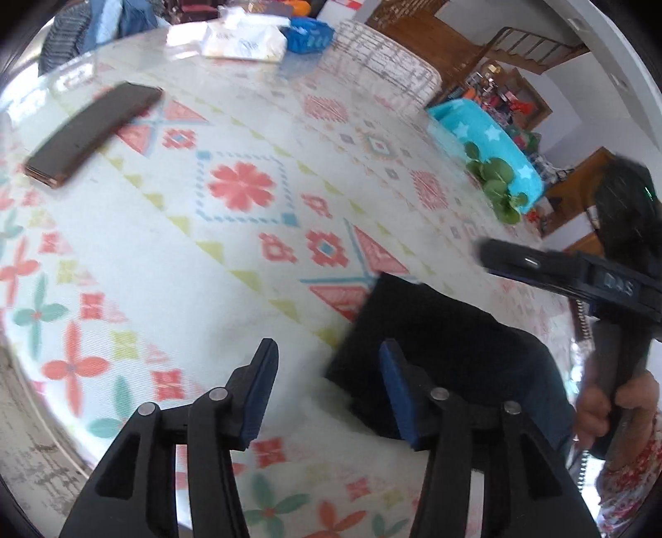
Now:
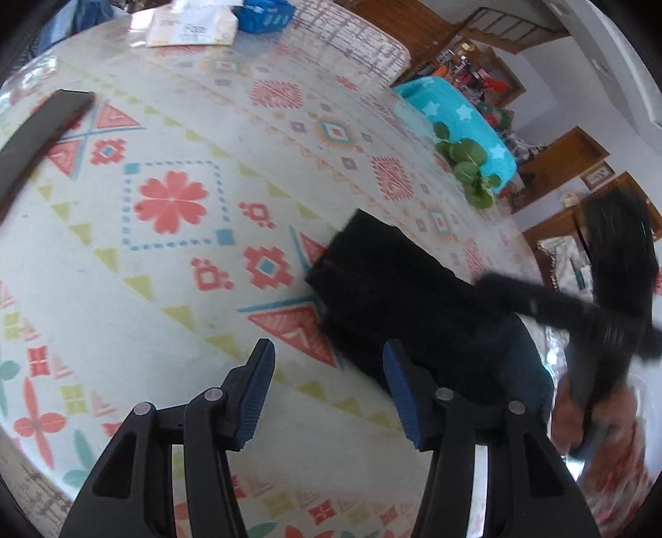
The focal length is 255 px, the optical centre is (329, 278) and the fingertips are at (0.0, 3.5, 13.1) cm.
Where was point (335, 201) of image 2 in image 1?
[382, 204]
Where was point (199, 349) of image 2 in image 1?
[262, 310]
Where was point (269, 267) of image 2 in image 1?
[327, 249]
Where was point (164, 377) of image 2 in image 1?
[226, 332]
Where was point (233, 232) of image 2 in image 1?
[297, 217]
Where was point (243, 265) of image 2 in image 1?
[306, 244]
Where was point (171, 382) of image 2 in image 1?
[233, 337]
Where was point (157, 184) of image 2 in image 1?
[228, 170]
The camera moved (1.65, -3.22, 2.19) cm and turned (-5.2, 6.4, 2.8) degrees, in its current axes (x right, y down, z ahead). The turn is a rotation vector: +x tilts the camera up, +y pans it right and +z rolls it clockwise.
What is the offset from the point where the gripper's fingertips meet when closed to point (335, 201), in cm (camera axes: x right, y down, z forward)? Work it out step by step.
In image 1: (382, 204)
Lens distortion: too large to triangulate
Depth by eye ≈ 23.0 cm
Right of the camera ≈ 0.6 cm
Down from the camera ≈ -7.1 cm
Offset = (right, down, depth) - fingertips = (0.6, -7.1, 23.0) - (0.0, 3.5, 13.1) = (0.6, -10.6, 9.9) cm
If I closed now, would that point be between the fingertips? no
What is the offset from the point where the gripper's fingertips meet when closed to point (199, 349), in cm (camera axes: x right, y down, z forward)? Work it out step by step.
In image 1: (262, 310)
Lens distortion: too large to triangulate
Depth by eye ≈ 12.8 cm
Right of the camera ≈ -7.4 cm
Down from the camera ≈ 4.1 cm
Offset = (right, down, depth) - fingertips = (-7.4, 4.1, 12.8) - (0.0, 3.5, 13.1) = (-7.4, 0.6, -0.3) cm
If I closed now, would that point be between the fingertips? no
